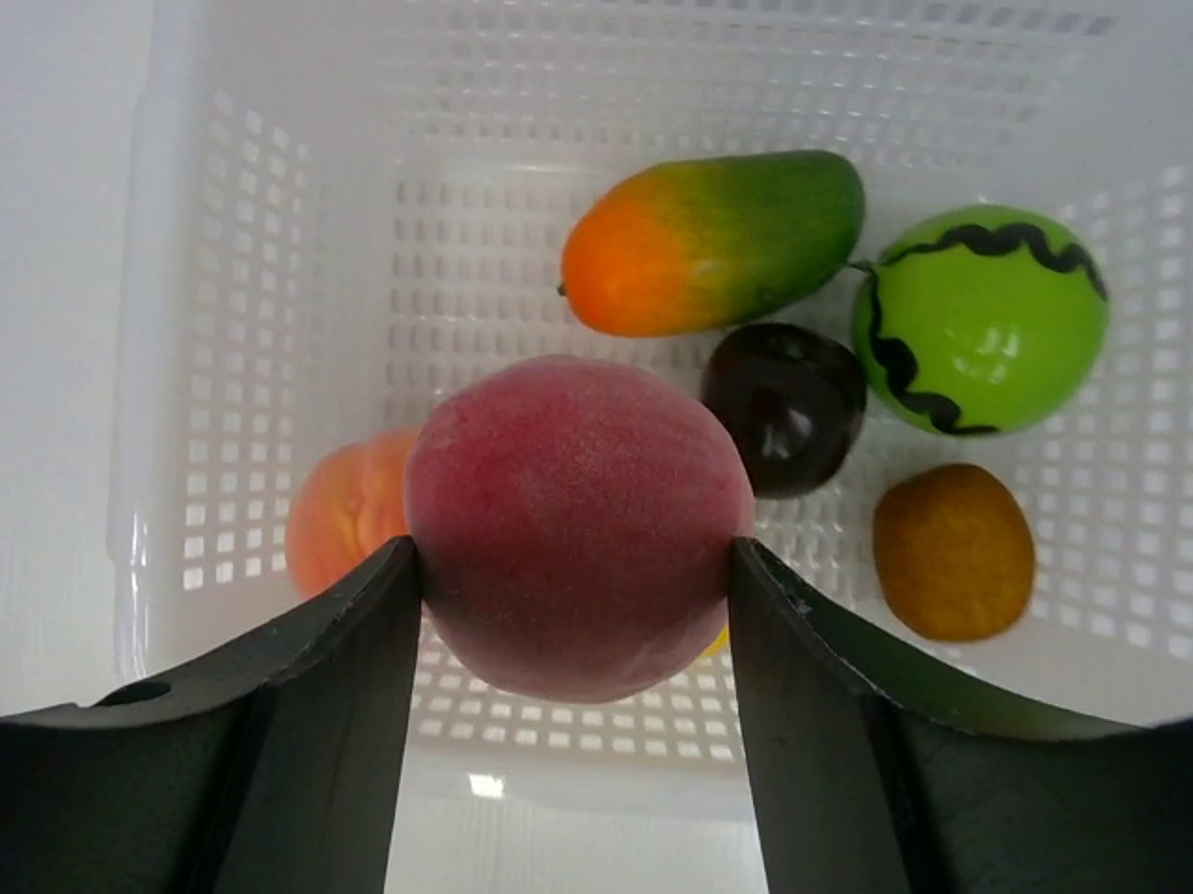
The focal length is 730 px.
Q: How broad is the pink-red fruit @ [578, 526]? A rough figure will do.
A: Roughly 7 cm.
Q: Which of the two, the orange-green mango @ [718, 233] or the pink-red fruit @ [578, 526], is further from the camera?
A: The more distant is the orange-green mango.
Q: depth of the white tray @ [280, 224]
A rough figure will do.
A: 26 cm or so.
